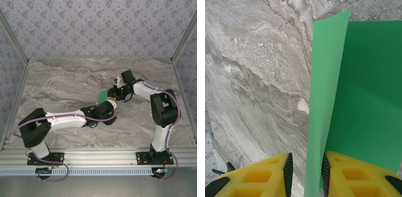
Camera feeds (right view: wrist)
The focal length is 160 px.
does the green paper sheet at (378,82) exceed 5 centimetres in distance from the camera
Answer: Yes.
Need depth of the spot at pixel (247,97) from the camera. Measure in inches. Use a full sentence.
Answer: The spot at pixel (247,97) appears at a camera distance of 11.6 inches.
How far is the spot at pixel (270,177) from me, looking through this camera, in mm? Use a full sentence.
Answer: From the lens, the spot at pixel (270,177) is about 64 millimetres away.
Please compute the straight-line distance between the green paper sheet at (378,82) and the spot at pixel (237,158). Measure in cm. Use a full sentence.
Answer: Measured point to point, the green paper sheet at (378,82) and the spot at pixel (237,158) are 47.0 centimetres apart.
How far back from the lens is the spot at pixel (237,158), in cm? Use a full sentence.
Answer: Relative to the camera, the spot at pixel (237,158) sits at a depth of 46.5 centimetres.
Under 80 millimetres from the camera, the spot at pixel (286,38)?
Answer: No.
